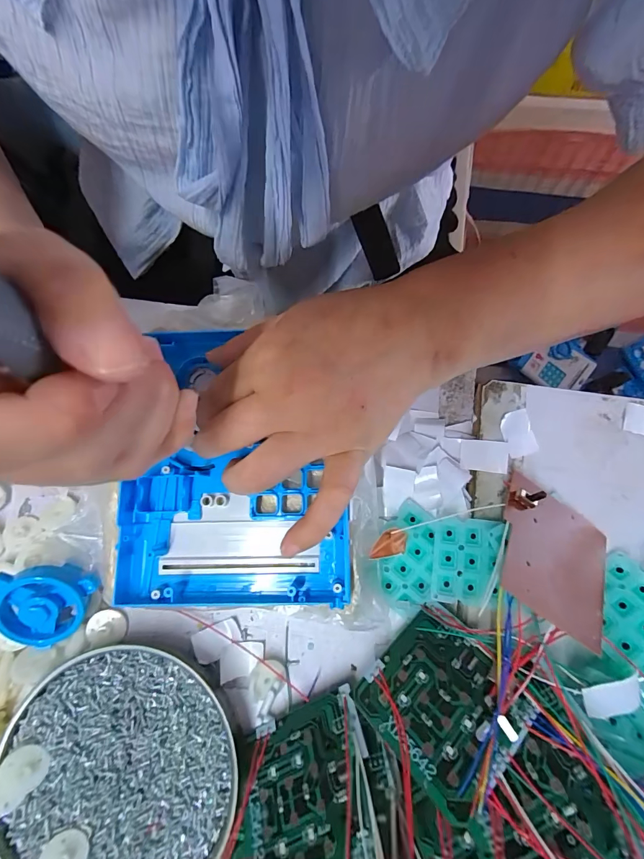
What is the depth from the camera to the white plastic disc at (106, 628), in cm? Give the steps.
Opposite edges: (85, 628), (128, 628)
Real size across the view ≈ 2.8 cm
Apparent size = 128 - 85 = 43 px
Focal length ≈ 380 px
Depth = focal length × real size / apparent size = 380 × 2.8 / 43 = 24.7 cm
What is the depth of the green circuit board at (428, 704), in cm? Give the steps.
Opposite edges: (361, 683), (469, 819)
Real size across the view ≈ 9.2 cm
Apparent size = √((469 - 361)² + (819 - 683)²) = 174 px
Depth = focal length × real size / apparent size = 380 × 9.2 / 174 = 20.1 cm
